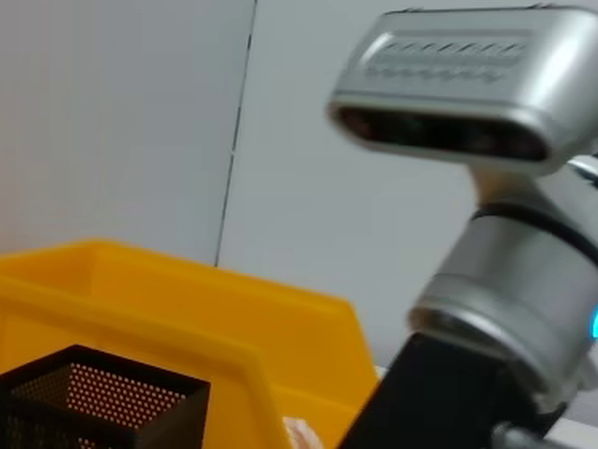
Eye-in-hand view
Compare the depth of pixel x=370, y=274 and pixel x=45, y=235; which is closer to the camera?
pixel x=45, y=235
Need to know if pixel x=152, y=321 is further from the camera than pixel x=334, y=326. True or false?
False.
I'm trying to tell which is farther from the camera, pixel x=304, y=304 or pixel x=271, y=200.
pixel x=271, y=200
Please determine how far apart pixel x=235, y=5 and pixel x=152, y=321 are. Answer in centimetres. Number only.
47.8
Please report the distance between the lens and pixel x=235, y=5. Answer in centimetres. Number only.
88.3
